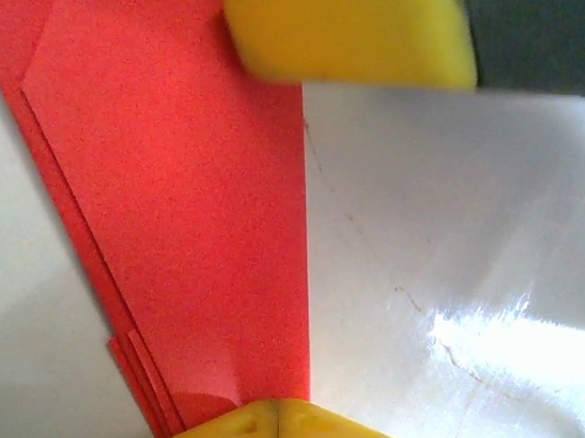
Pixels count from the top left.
What distance is there between pixel 264,195 and pixel 569,259, in centimeters? Round it.
=> around 15 centimeters
pixel 488,401 vs pixel 278,177, which is further away
=> pixel 488,401
I'd like the distance from the camera to pixel 264,195. In centimeters, please. Round it.
=> around 9 centimeters
